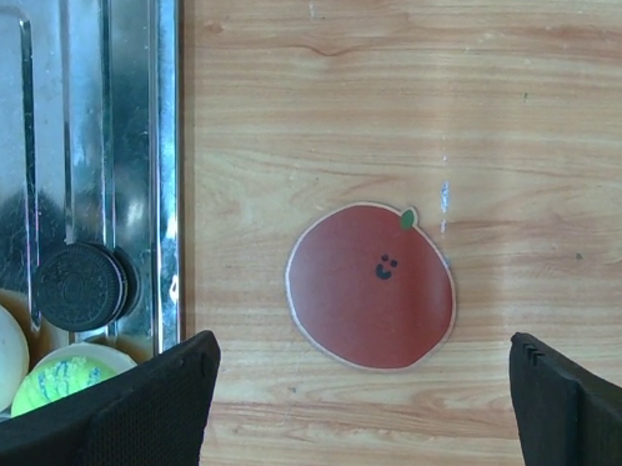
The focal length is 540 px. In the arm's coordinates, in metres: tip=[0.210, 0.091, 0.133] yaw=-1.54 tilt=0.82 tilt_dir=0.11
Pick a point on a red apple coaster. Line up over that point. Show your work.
Red apple coaster: at (366, 275)
Spot straight below the gripper: (396, 304)
Offset right in the picture ≈ -0.015 m
Offset up in the picture ≈ 0.014 m
Picture right, in the arm's axes = (cos(yaw), sin(yaw)) = (cos(-1.54), sin(-1.54)) = (0.031, -1.000)
Picture up, in the arm's axes = (-sin(yaw), cos(yaw)) = (1.000, 0.031)
Move = offset right × picture right + offset up × picture up = -0.015 × (0.031, -1.000) + 0.014 × (1.000, 0.031) = (0.014, 0.015) m
New position = tip + move = (0.210, 0.091) + (0.014, 0.015) = (0.224, 0.106) m
Length of the move = √(0.014² + 0.015²) = 0.021 m
Lined up before moving (within 0.02 m)? 0.021 ≥ 0.02, so no
